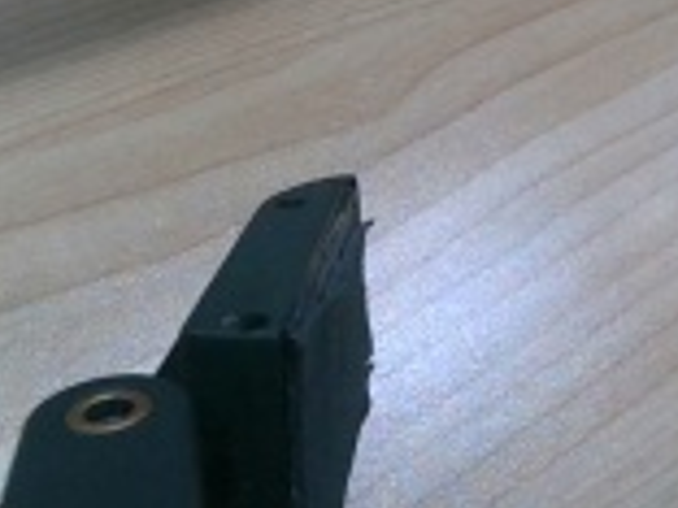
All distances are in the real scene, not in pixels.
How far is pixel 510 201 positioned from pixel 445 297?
0.02 m

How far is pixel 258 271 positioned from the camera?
90 mm

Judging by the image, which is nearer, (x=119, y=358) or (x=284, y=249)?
(x=284, y=249)

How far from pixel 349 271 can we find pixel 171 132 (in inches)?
2.73

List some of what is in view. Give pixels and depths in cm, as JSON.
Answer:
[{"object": "tabletop", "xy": [667, 10], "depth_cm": 18.8}]

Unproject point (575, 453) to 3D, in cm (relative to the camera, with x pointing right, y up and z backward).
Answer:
(3.6, -3.1, -13.9)

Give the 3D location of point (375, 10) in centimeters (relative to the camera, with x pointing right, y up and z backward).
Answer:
(0.8, 4.6, -17.9)

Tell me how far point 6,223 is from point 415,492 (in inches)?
2.86

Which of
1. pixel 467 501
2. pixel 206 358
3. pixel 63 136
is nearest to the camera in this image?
pixel 206 358

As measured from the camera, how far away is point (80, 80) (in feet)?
0.54

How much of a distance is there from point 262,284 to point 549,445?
0.229ft

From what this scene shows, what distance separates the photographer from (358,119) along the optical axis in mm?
166

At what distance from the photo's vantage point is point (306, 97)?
16.7cm

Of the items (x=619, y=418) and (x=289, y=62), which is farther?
(x=289, y=62)

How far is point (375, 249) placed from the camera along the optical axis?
0.504 feet

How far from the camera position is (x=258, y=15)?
0.17m

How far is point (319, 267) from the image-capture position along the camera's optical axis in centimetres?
9.2

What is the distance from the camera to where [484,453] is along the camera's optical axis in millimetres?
138
